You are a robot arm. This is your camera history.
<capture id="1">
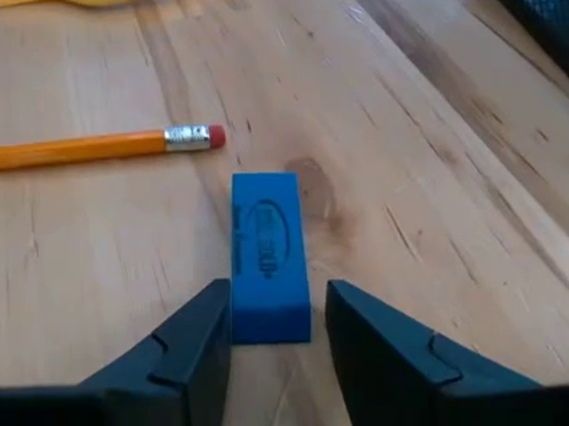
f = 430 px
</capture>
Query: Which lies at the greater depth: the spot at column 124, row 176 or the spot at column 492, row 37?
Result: The spot at column 492, row 37.
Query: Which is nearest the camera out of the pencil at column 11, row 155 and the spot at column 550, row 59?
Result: The pencil at column 11, row 155.
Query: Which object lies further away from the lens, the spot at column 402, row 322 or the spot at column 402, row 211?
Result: The spot at column 402, row 211.
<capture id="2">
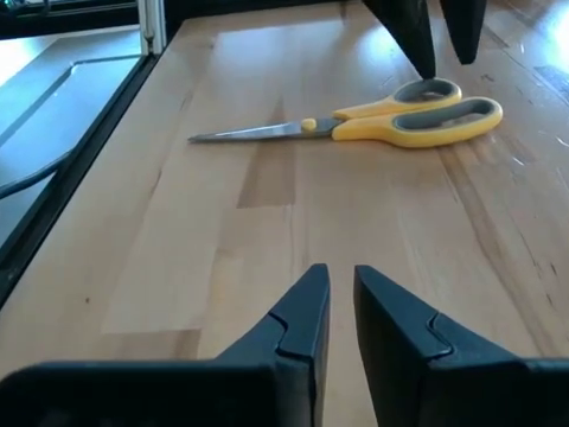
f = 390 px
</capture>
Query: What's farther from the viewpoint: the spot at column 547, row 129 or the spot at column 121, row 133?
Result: The spot at column 121, row 133.
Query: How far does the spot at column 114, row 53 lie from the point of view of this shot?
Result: 0.415 meters.
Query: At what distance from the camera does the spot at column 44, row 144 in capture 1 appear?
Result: 0.132 meters.
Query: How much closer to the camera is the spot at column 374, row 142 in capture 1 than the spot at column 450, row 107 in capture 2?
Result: 0.083 meters.
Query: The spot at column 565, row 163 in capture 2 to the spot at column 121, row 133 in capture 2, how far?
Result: 0.281 meters.
